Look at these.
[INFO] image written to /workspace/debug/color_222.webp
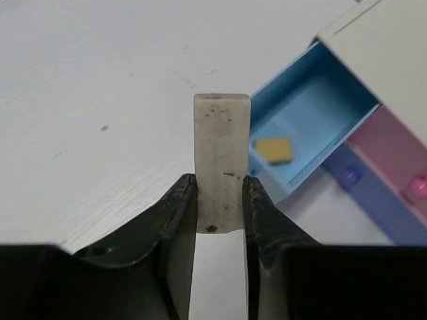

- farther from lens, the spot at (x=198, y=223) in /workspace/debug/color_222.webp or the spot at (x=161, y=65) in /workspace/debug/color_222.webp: the spot at (x=161, y=65) in /workspace/debug/color_222.webp
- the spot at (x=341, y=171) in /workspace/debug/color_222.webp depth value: 40.4cm
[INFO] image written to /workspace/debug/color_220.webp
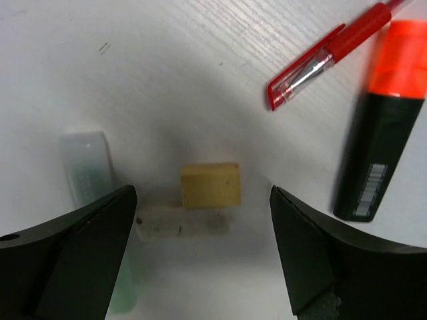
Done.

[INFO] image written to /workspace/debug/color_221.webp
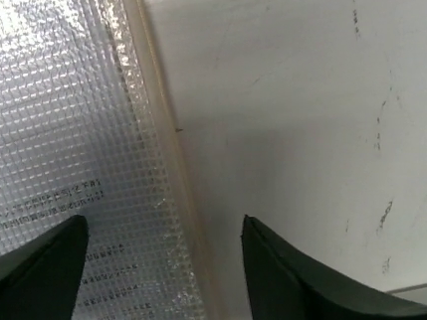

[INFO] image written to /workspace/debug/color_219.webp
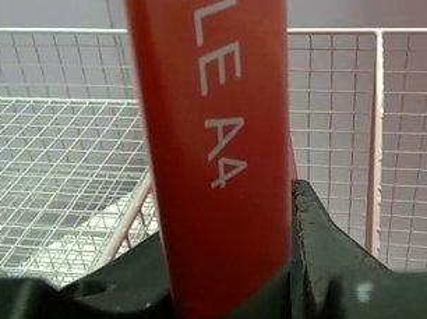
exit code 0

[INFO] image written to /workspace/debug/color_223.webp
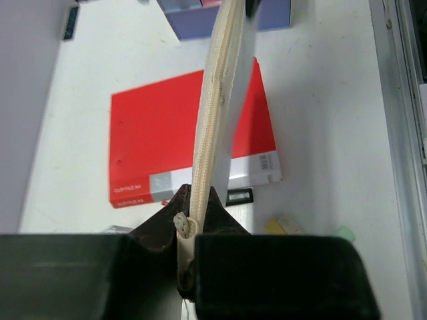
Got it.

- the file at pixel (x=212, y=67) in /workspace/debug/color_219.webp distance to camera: 6.4cm
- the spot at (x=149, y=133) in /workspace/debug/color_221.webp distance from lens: 14.2cm
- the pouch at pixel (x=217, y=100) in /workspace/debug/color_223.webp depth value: 12.0cm
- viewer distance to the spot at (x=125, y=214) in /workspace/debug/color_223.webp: 48.9cm
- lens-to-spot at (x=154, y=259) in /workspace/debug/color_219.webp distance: 9.1cm
